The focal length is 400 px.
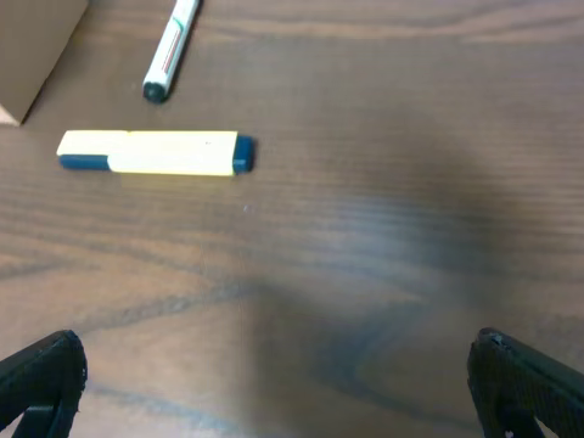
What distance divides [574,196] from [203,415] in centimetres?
21.0

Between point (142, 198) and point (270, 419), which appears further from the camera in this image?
point (142, 198)

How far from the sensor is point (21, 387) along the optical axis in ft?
0.233

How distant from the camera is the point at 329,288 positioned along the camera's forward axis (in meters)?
0.193

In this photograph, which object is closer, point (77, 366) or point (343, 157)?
point (77, 366)

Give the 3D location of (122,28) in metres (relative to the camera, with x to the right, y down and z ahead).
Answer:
(-0.132, -0.148, 0.298)

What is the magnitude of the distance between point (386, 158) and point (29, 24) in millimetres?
255

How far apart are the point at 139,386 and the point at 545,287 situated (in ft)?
0.630

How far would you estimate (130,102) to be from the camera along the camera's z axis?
0.854 feet

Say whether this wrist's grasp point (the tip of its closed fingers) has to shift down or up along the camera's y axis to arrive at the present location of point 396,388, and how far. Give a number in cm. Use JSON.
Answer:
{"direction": "down", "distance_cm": 3.8}

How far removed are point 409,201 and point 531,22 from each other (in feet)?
0.542

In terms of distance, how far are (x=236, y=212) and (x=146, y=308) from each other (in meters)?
0.068

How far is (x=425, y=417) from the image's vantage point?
0.540 ft

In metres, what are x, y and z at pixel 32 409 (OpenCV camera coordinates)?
(-0.053, 0.039, 0.078)

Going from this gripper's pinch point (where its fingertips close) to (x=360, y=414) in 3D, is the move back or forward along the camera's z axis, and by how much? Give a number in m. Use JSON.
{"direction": "forward", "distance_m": 0.072}

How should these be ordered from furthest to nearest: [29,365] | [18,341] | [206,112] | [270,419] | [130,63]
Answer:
[130,63] → [206,112] → [18,341] → [270,419] → [29,365]

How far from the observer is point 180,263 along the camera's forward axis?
20.4cm

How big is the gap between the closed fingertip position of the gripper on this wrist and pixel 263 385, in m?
0.089

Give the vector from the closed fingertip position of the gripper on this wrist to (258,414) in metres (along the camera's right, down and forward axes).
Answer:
(-0.010, 0.049, 0.074)

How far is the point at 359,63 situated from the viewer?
26.1cm

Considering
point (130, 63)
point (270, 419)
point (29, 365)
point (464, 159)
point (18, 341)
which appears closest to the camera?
point (29, 365)

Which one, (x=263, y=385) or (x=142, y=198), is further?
(x=142, y=198)

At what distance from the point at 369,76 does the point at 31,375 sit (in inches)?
9.49

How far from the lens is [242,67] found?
0.268 meters

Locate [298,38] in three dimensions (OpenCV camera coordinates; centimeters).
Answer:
(0.4, -12.8, 27.8)

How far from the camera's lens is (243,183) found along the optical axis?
224 mm

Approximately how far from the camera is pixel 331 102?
9.75 inches
